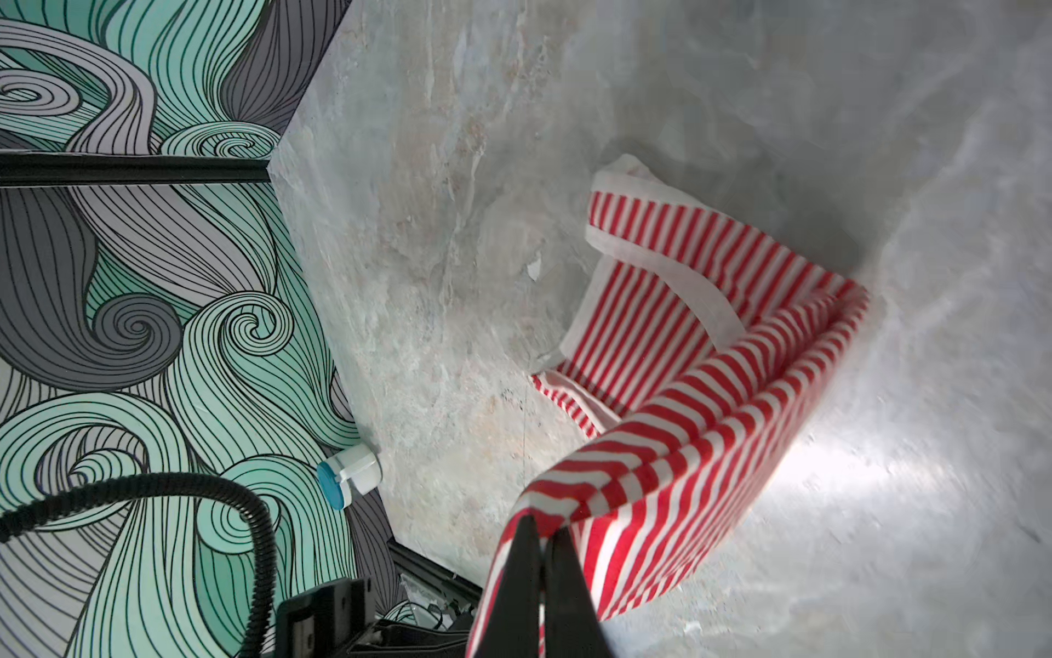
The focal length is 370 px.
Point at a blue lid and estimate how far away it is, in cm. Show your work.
Position in the image: (326, 478)
Edge pixels: (319, 464), (341, 508)
Apparent span = √((341 - 319)² + (508 - 464)²) = 49 px
True span ≈ 8.3 cm
Depth = focal length × true span / apparent span = 370 × 8.3 / 49 = 62.7 cm
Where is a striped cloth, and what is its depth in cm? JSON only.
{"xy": [714, 327], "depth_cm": 22.6}
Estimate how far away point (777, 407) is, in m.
0.14
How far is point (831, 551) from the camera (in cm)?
23.0
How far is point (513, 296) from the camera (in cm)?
35.0
